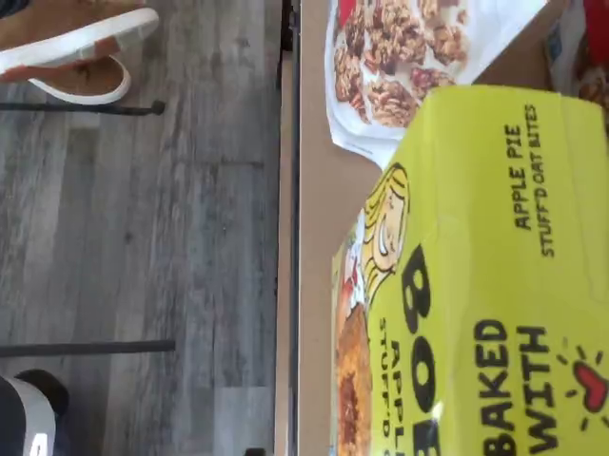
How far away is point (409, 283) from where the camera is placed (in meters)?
0.159

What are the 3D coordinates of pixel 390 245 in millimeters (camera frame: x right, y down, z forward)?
(25, 2, 181)

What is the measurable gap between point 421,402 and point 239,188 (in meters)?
0.978

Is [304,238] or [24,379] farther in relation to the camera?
[24,379]

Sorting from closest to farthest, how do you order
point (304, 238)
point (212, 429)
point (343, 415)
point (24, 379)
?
point (343, 415) < point (304, 238) < point (24, 379) < point (212, 429)

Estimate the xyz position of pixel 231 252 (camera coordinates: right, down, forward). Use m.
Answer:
(-0.149, 0.025, 1.050)

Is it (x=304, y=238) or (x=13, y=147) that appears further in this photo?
(x=13, y=147)

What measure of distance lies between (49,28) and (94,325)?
51.2 cm

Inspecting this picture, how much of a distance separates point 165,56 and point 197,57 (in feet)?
0.216

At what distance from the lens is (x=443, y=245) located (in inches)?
5.41

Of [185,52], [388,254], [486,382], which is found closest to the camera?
[486,382]

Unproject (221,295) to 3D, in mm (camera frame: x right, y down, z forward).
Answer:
(-163, 102, 1019)

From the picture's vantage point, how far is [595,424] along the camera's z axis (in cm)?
12.2

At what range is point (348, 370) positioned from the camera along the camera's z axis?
226 mm

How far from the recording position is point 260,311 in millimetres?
1016

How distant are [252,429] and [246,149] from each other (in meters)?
0.523

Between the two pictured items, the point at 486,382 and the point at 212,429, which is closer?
the point at 486,382

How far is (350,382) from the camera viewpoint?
22.1cm

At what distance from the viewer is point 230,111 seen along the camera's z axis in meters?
1.156

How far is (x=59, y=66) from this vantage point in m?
1.037

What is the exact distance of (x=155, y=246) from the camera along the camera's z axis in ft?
3.421

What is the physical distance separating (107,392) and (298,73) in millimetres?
776

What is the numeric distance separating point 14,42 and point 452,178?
1048mm
